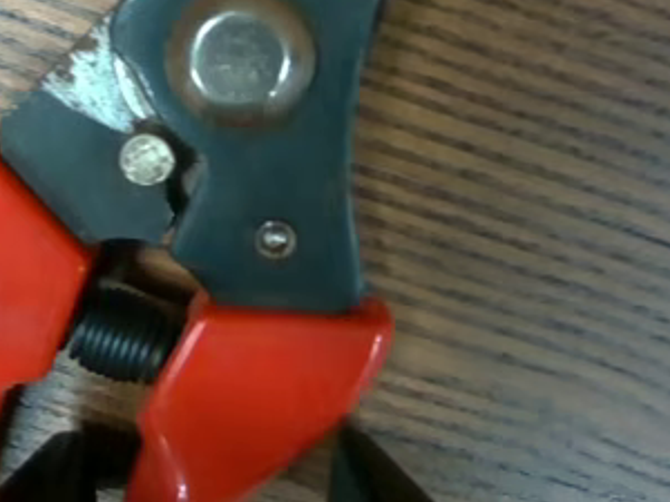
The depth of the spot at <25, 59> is 7.9 cm.
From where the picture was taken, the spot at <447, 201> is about 9.0 cm away.
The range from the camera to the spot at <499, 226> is 9.2 cm.
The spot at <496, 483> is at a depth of 10.6 cm.
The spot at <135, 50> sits 6.7 cm from the camera.
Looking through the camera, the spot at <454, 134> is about 8.7 cm away.
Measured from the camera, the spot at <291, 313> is 7.9 cm away.
